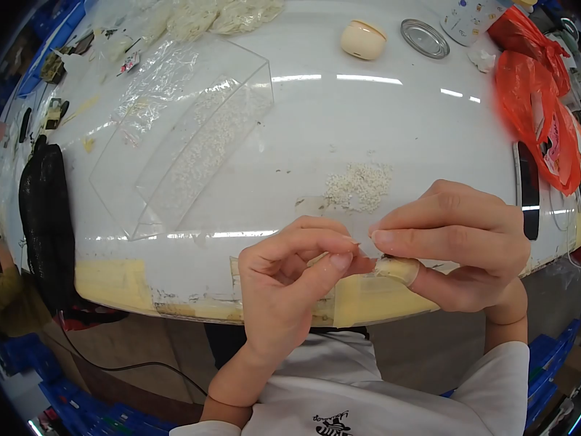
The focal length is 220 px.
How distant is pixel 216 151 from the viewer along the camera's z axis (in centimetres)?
20.7

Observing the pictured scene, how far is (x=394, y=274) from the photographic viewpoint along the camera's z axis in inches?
4.14

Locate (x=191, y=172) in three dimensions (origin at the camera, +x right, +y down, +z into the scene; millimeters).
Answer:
(-101, -46, 208)

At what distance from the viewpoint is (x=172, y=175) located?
20.9cm

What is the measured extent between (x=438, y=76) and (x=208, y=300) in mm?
391

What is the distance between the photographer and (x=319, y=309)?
20.5 cm

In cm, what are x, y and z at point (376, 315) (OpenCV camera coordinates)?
(8.7, 10.0, 20.0)

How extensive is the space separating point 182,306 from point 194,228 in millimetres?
90

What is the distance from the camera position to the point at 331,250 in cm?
12.2

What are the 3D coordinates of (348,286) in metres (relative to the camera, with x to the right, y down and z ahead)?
(0.054, 0.064, 0.198)

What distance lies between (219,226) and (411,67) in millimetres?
295

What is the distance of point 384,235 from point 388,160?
12.9 cm

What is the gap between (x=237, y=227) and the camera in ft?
0.69

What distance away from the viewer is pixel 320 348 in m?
0.32

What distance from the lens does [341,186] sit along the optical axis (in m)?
0.20

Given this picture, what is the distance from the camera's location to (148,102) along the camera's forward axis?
0.696 feet
